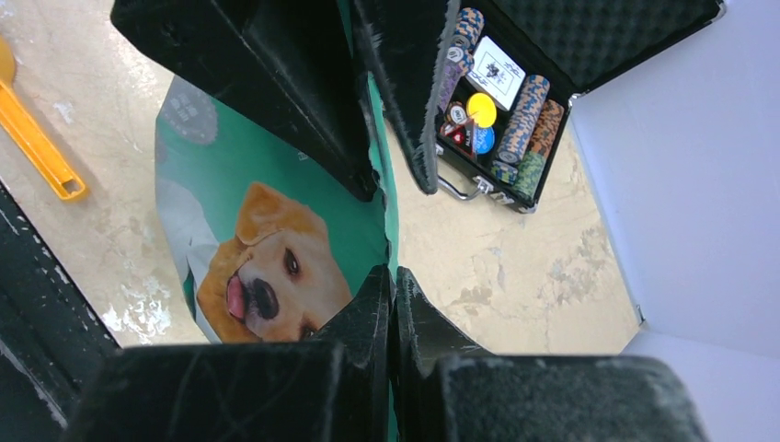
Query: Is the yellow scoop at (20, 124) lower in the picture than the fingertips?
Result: No.
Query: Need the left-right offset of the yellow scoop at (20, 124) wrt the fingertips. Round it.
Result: That's 0.33 metres to the left.
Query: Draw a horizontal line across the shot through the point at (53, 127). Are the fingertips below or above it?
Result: The fingertips appear below the point at (53, 127) in the shot.
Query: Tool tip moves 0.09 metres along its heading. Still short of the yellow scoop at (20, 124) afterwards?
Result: yes
